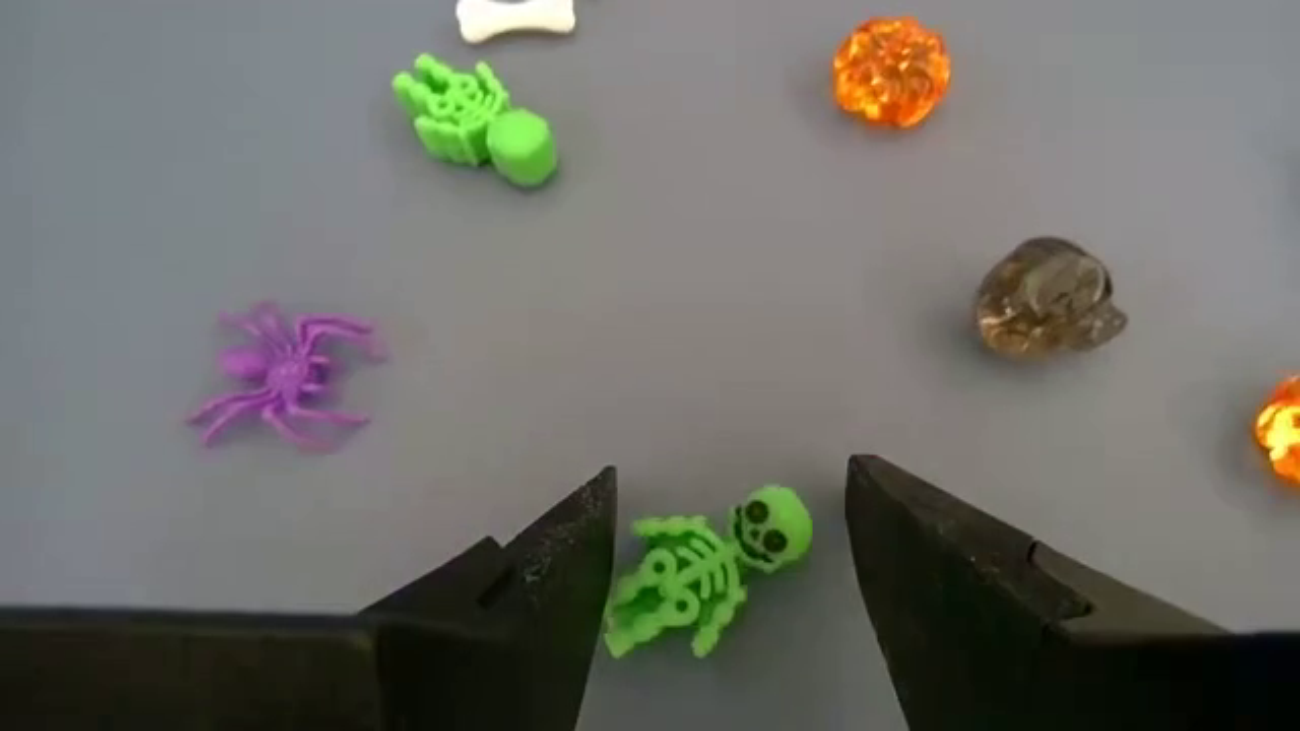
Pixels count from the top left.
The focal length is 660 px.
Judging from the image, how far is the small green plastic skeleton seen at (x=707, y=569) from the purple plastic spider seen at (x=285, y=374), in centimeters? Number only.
7.2
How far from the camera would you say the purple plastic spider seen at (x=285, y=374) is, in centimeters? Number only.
10.4
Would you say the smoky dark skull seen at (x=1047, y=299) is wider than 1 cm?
Yep.
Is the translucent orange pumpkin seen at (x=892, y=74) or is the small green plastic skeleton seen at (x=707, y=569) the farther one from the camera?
translucent orange pumpkin
